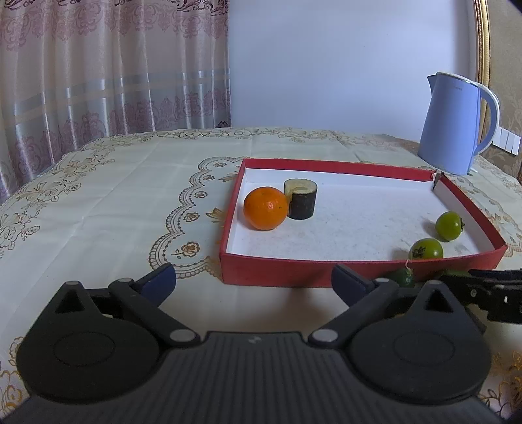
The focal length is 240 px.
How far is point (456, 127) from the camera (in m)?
0.385
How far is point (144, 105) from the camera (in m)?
0.825
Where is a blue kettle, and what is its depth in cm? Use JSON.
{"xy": [448, 146], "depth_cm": 41.2}
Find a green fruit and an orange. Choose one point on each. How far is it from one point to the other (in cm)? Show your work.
Green fruit: pixel (448, 225), depth: about 21.4 cm
Orange: pixel (265, 206), depth: about 22.7 cm
Difference across the image: about 21.5 cm
Depth difference = 22.7 - 21.4 = 1.3 cm
Total distance = sqrt(difference across the image^2 + depth difference^2) = sqrt(21.5^2 + 1.3^2) = 21.5 cm
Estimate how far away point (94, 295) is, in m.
0.080
